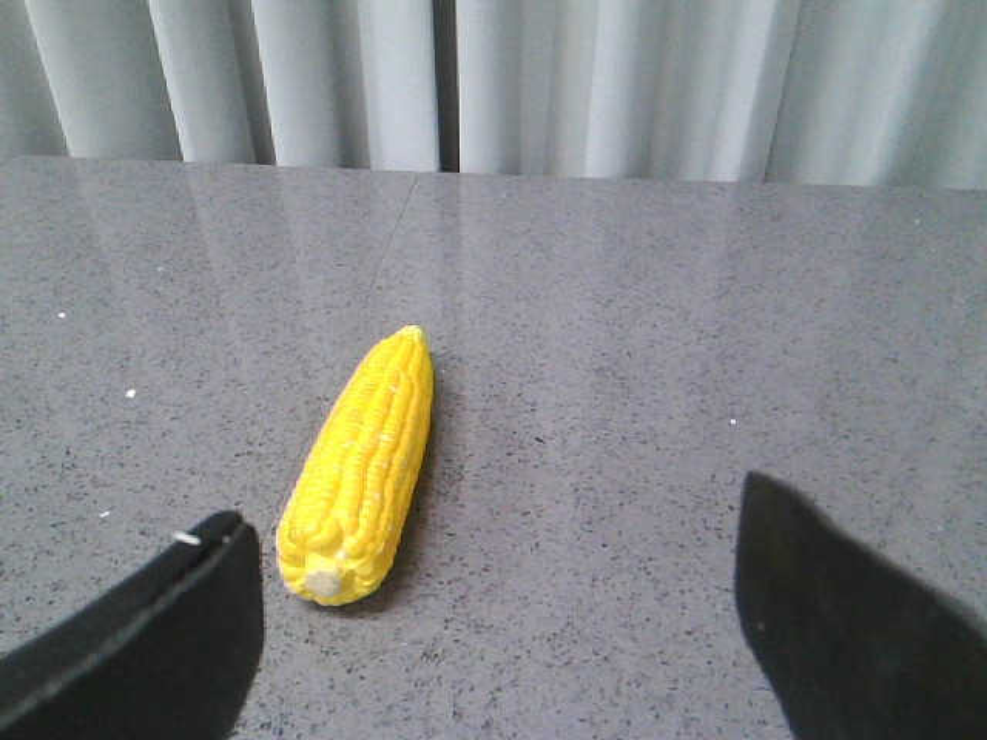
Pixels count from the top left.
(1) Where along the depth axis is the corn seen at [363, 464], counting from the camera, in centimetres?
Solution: It's about 31.6 cm away.
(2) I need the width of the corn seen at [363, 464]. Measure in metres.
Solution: The corn seen at [363, 464]: about 0.048 m.
